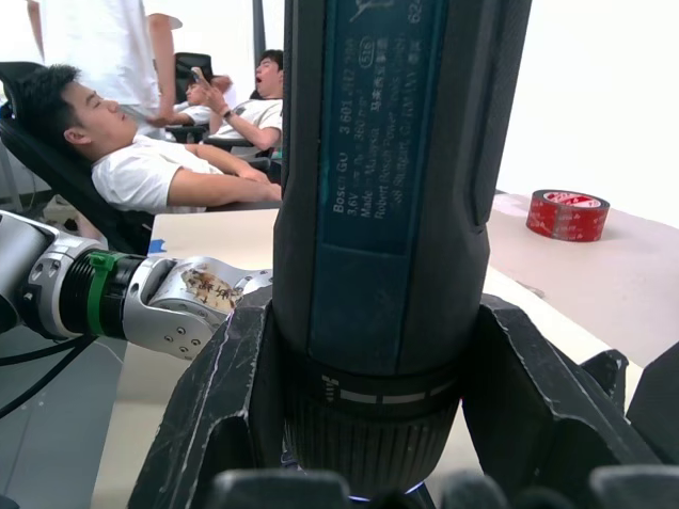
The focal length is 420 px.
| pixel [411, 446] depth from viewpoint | 78 millimeters. |
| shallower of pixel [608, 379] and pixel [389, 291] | Pixel [389, 291]. |
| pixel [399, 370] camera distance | 68 millimeters. |
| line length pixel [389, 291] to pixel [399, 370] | 14 millimeters. |
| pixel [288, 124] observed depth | 63 millimeters. |
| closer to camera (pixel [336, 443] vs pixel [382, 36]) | Pixel [382, 36]. |
